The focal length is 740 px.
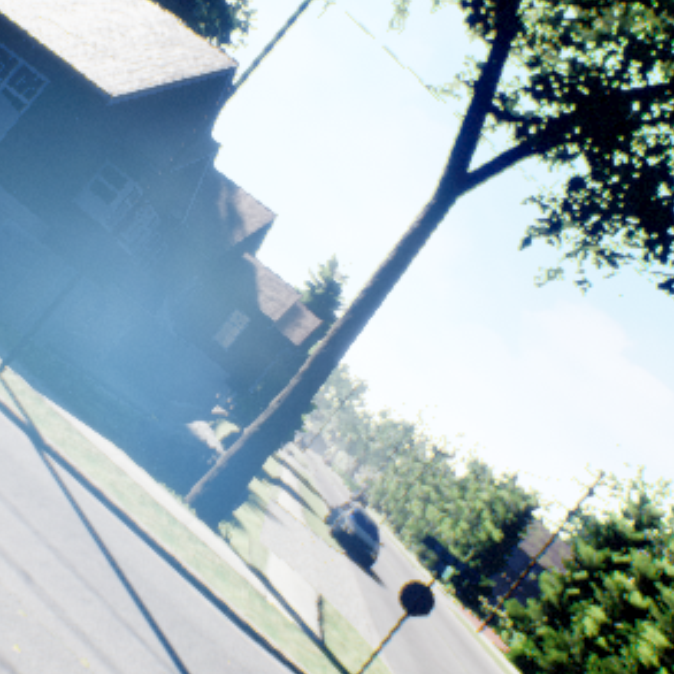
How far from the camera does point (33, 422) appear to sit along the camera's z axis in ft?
34.1

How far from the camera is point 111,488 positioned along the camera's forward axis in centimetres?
1056

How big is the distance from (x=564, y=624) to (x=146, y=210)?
112 feet

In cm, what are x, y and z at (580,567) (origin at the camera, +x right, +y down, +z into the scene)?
(1331, 1309, 4655)

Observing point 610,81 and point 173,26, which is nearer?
point 610,81

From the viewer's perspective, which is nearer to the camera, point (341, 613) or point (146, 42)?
point (341, 613)

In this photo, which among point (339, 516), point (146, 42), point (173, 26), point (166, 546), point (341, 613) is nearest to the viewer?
point (166, 546)

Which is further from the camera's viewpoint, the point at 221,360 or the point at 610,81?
the point at 221,360

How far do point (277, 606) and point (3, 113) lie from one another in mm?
27730

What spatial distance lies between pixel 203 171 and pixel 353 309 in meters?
10.4

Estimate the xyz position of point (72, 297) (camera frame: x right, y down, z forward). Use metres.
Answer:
(-9.69, -1.43, 25.40)

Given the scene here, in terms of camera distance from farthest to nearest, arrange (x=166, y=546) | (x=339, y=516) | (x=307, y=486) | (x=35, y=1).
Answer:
(x=307, y=486)
(x=339, y=516)
(x=35, y=1)
(x=166, y=546)

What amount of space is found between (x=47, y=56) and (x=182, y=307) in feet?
64.8

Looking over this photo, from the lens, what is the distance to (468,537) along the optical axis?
64222 millimetres

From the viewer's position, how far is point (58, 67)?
56.9ft

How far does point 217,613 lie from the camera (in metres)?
9.78

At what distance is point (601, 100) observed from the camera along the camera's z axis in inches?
560

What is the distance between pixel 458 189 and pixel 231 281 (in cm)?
2284

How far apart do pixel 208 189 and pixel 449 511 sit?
159 ft

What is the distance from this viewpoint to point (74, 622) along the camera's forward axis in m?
6.20

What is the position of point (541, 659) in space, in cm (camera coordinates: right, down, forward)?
(973, 1615, 4069)

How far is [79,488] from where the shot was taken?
32.0 feet

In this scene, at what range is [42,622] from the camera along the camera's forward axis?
5.73 metres
